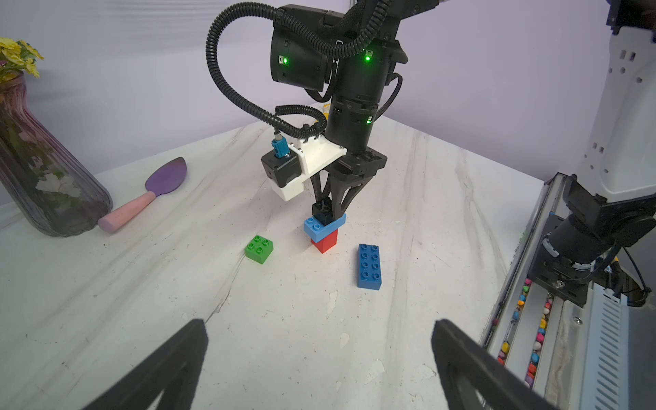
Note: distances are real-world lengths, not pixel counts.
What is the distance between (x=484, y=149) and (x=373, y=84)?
63.3 centimetres

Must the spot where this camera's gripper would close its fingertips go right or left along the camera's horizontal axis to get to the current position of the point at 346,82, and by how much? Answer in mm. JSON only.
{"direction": "right", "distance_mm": 24}

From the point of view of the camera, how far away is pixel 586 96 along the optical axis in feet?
1.720

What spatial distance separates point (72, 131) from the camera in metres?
0.452

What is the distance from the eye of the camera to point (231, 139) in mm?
639

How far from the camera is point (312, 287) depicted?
1.128 feet

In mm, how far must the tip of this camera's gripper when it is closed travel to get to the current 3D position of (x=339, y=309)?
246

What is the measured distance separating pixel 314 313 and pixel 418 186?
373mm

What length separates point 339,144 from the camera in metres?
0.287

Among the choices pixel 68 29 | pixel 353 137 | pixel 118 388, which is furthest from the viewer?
pixel 68 29

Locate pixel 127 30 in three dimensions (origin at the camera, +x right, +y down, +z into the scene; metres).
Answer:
(-0.382, -0.312, 0.444)

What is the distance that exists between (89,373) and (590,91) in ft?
3.246

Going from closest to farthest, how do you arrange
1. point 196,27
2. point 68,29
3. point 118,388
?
point 118,388 → point 68,29 → point 196,27

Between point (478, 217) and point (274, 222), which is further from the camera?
point (478, 217)

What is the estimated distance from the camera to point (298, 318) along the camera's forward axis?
12.24 inches

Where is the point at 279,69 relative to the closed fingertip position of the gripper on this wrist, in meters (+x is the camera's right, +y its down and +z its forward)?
(-0.049, -0.185, 0.153)

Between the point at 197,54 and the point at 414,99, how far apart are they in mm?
659

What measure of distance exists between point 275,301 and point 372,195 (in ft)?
0.955

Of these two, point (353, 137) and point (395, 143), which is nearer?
point (353, 137)

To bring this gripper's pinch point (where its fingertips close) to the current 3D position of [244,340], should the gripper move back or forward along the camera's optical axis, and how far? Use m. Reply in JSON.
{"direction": "forward", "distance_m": 0.192}

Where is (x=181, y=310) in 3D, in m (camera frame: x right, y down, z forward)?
(-0.191, 0.135, 0.308)

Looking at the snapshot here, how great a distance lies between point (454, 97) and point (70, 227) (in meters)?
0.938

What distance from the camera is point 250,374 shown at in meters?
0.263

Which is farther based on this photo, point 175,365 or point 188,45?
point 188,45

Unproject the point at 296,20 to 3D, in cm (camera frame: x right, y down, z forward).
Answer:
(-2.7, -16.6, 22.4)

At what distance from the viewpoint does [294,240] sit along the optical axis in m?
0.404

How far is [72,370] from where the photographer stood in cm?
25.4
